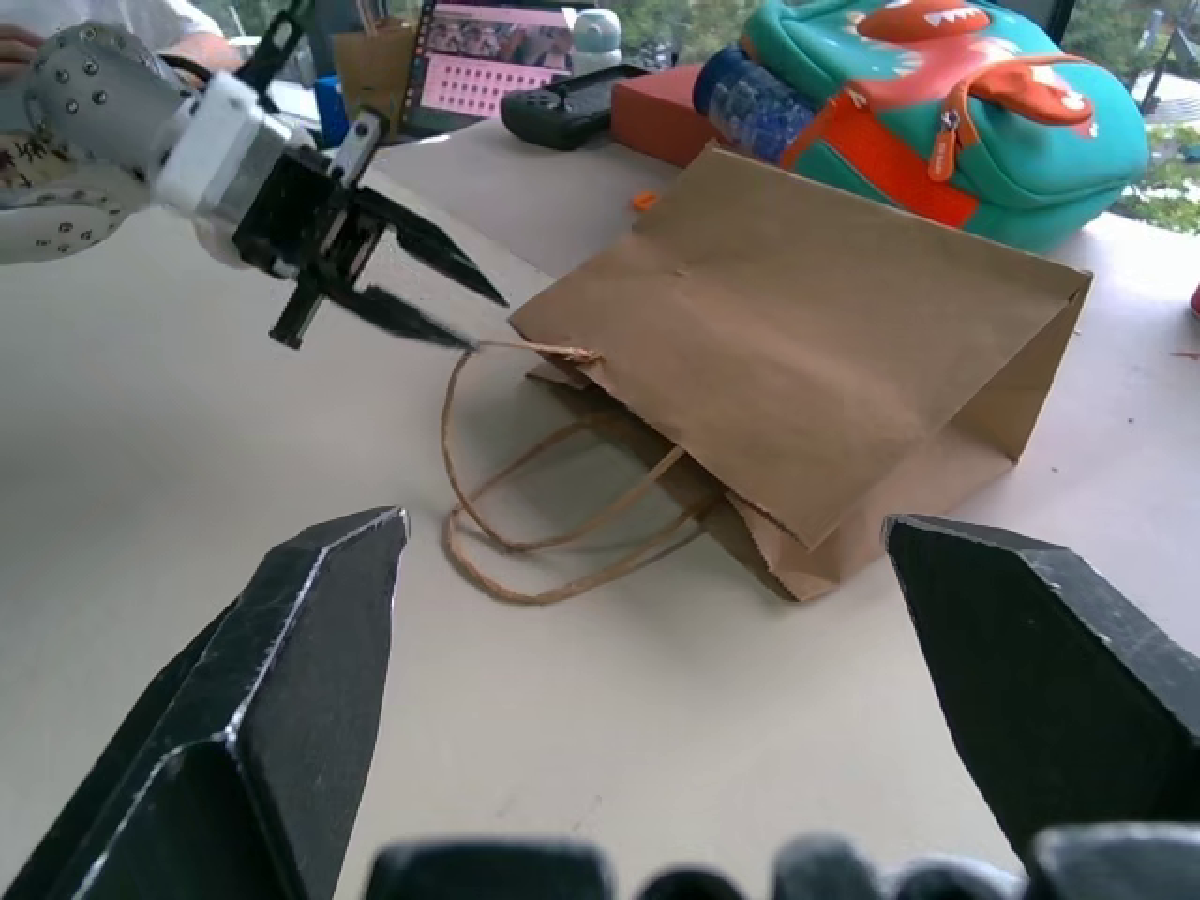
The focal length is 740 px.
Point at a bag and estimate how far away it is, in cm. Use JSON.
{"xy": [960, 120], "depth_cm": 42.3}
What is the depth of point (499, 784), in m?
0.24
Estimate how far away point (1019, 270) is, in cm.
30.4
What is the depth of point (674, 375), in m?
0.33
